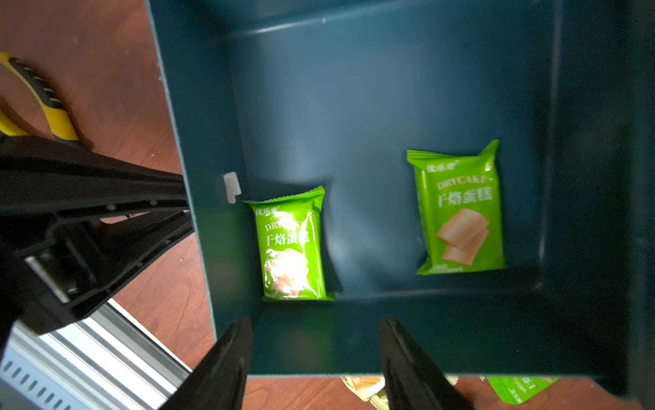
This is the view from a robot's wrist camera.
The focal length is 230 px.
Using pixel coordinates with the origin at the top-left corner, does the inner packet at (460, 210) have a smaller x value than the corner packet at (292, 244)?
No

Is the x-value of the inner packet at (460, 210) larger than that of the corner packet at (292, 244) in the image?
Yes

